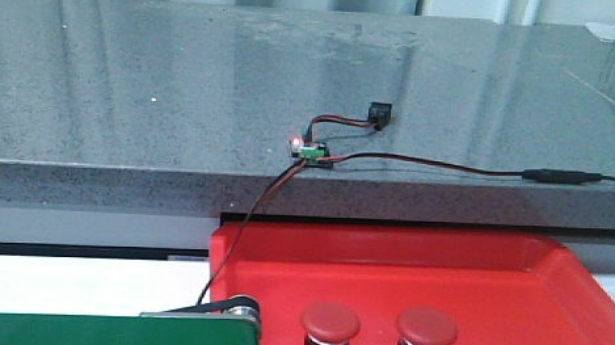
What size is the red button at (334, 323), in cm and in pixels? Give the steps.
True size ≈ 3.6 cm
Endpoints: (302, 323), (359, 323)
Size in pixels = 359 - 302 = 57 px
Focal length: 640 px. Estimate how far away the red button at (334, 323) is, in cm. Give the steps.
Depth = focal length * true size / size in pixels = 640 * 3.6 / 57 = 40.4 cm
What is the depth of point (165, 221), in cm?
58.6
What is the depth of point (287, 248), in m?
0.596
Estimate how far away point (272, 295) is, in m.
0.560
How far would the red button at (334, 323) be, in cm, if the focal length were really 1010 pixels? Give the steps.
Depth = focal length * true size / size in pixels = 1010 * 3.6 / 57 = 63.8 cm
